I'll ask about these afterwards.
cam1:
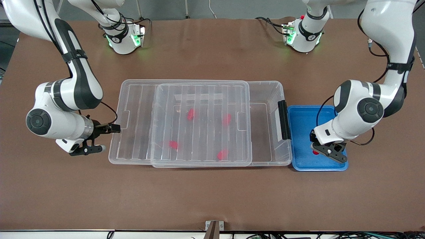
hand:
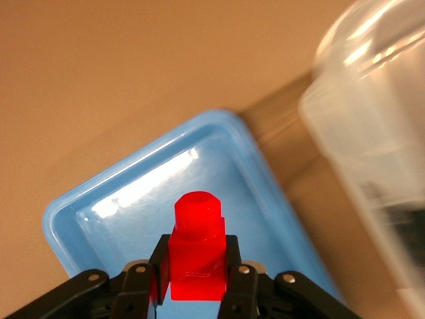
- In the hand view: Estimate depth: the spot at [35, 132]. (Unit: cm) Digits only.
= 32.3
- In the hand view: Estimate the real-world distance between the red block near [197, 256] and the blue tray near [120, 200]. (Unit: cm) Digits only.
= 21.9
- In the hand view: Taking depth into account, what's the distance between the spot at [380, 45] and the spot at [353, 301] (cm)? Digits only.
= 30.4
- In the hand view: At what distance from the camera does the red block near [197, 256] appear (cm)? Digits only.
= 13.5
